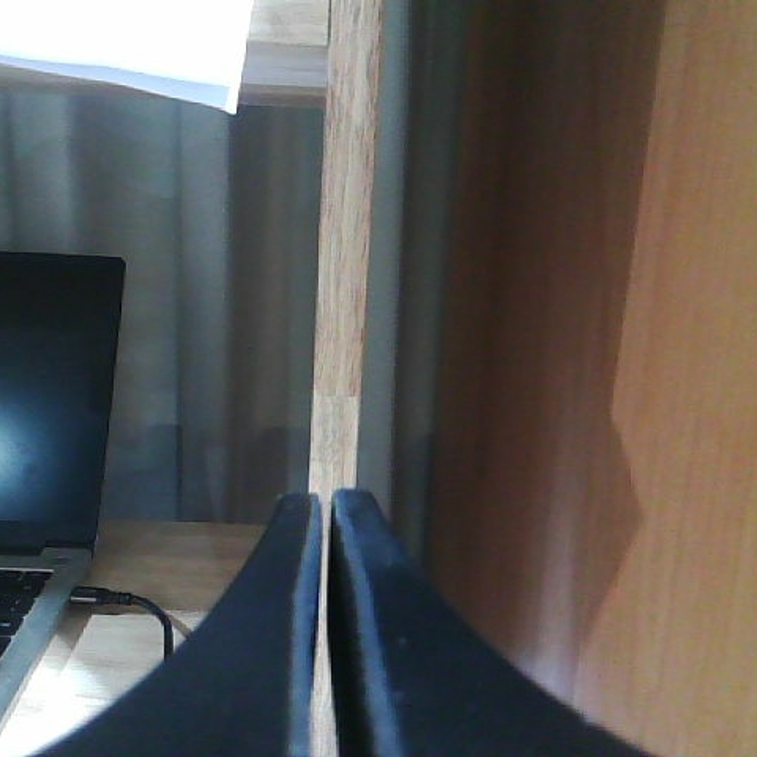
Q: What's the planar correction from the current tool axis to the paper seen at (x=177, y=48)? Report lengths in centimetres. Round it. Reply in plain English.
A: 4 cm left and 7 cm up in the tool frame.
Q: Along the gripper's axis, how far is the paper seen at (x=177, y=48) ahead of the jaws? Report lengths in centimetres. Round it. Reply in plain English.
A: The paper seen at (x=177, y=48) is 14 cm ahead.
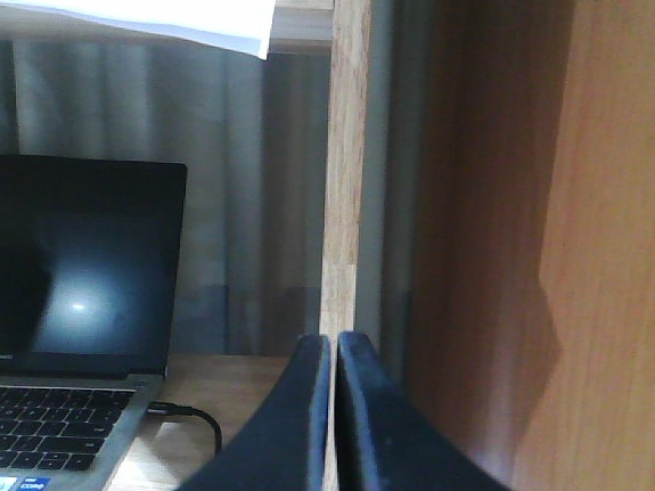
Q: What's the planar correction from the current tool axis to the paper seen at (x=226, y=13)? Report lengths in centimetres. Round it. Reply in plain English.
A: 4 cm left and 7 cm up in the tool frame.
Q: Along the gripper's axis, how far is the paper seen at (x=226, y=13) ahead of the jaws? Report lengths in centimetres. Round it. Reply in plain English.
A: The paper seen at (x=226, y=13) is 14 cm ahead.
